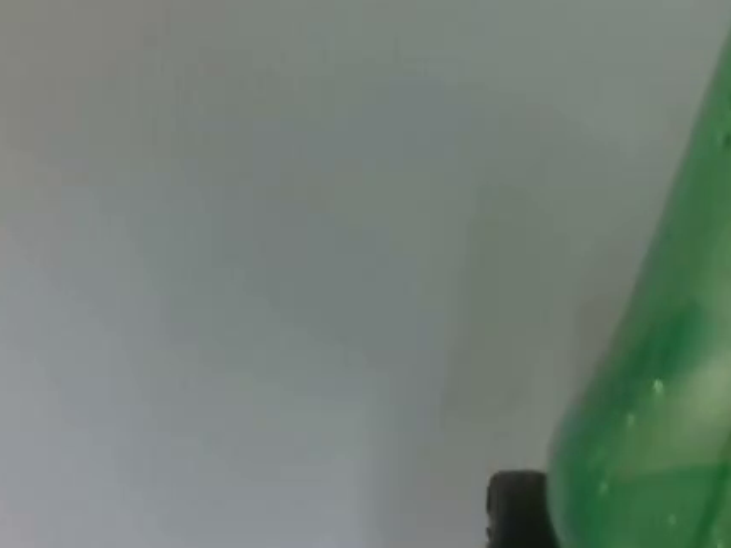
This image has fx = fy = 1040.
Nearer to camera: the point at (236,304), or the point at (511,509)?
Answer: The point at (511,509)
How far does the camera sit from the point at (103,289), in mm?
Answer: Roughly 147mm
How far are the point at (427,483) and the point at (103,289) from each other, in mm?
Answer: Roughly 55mm
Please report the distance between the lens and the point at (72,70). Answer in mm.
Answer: Roughly 138mm
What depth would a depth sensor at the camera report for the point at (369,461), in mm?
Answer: Roughly 154mm
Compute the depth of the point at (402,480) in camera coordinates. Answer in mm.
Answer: Roughly 155mm
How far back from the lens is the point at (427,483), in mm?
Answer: Roughly 155mm
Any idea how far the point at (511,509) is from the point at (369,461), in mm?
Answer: Roughly 51mm
